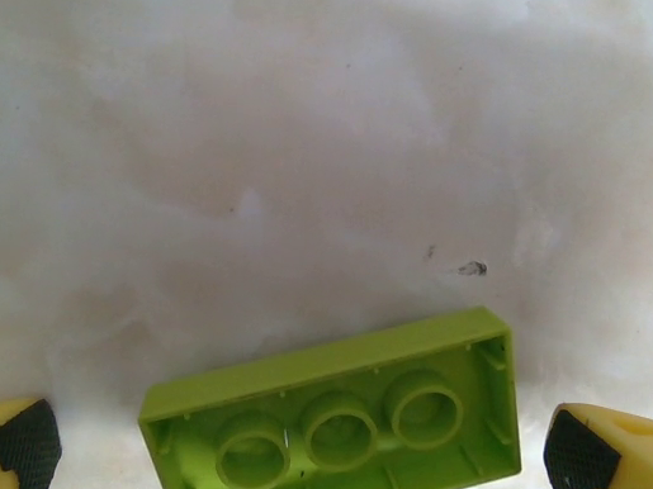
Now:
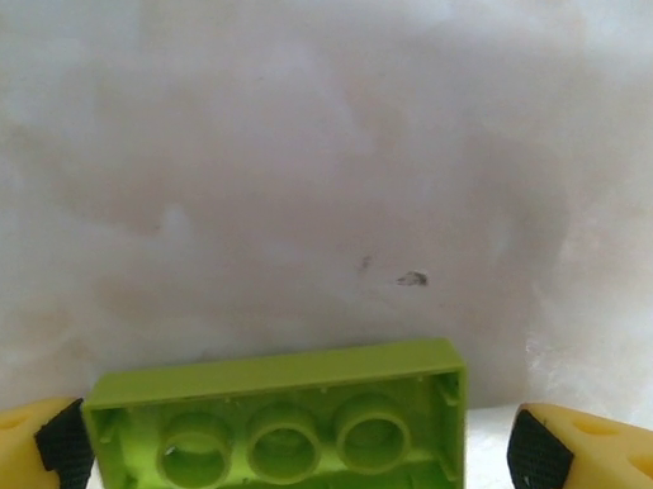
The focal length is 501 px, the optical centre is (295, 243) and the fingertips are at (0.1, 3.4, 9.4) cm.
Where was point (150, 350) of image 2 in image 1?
[213, 336]
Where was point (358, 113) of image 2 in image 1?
[435, 104]
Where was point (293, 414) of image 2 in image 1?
[346, 399]
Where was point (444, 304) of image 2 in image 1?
[500, 295]
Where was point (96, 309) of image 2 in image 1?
[162, 293]
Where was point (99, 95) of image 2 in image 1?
[186, 73]
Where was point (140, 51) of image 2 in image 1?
[232, 31]
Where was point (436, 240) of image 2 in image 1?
[497, 231]
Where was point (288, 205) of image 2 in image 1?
[362, 192]
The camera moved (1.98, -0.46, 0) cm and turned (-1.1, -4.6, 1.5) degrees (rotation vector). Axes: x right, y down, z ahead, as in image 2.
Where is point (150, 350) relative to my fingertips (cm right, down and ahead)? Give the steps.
Match in image 1: (213, 336)
Lens distortion: small
Without the rotation = (213, 336) rotated by (1.1, 4.6, -1.5) degrees = (256, 327)
Shift in x = 256 − 150 = 106 px
Pixels from centre = 256 − 295 = -39 px
Depth = (focal length × move right − pixels from centre × move ahead) ÷ shift = (501 × 1.98 − (-39) × 0) ÷ 106 = (991.98 − 0) ÷ 106 = 991.98 ÷ 106 = 9.4 cm
Right of the camera = (x − centre x) × depth ÷ focal length = (150 − 295) × 9.4 ÷ 501 = -2.7 cm
Down from the camera = (y − centre y) × depth ÷ focal length = (350 − 243) × 9.4 ÷ 501 = 2.0 cm
From the fingertips = (right, down, depth) − fingertips = (-2.7, 2.0, 9.4) − (0.1, 3.4, 9.4) = (-2.8, -1.4, 0.0) cm
If I closed now, would that point be between the fingertips? maybe
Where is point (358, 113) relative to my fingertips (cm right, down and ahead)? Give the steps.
Match in image 1: (435, 104)
Lens distortion: small
Without the rotation = (435, 104) rotated by (1.1, 4.6, -1.5) degrees = (476, 86)
Shift in x = 476 − 358 = 118 px
Pixels from centre = 476 − 295 = 181 px
Depth = (focal length × move right − pixels from centre × move ahead) ÷ shift = (501 × 1.98 − 181 × 0) ÷ 118 = (991.98 − 0) ÷ 118 = 991.98 ÷ 118 = 8.4 cm
Right of the camera = (x − centre x) × depth ÷ focal length = (358 − 295) × 8.4 ÷ 501 = 1.1 cm
Down from the camera = (y − centre y) × depth ÷ focal length = (113 − 243) × 8.4 ÷ 501 = -2.2 cm
From the fingertips = (right, down, depth) − fingertips = (1.1, -2.2, 8.4) − (0.1, 3.4, 9.4) = (1.0, -5.6, -1.0) cm
If I closed now, would that point be between the fingertips? no
